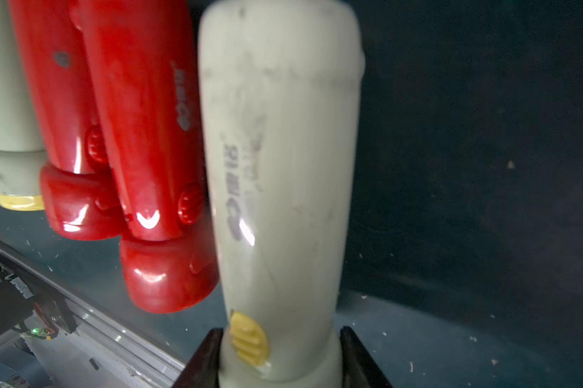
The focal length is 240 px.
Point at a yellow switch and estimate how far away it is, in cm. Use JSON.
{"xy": [249, 337], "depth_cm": 6.9}
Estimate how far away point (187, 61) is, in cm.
8.8
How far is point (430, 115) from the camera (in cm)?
7.7
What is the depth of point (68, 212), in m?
0.115
